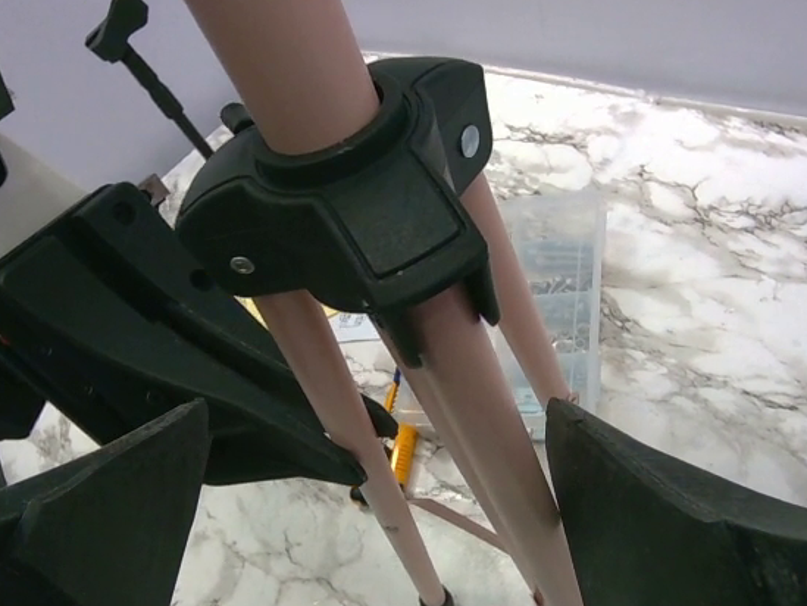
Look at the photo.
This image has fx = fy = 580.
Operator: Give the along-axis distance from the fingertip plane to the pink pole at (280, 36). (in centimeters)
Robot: 1.0
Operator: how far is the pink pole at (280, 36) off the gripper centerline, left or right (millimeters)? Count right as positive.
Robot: -12
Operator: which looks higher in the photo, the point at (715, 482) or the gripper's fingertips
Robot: the gripper's fingertips
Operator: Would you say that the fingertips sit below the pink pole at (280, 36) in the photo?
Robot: yes
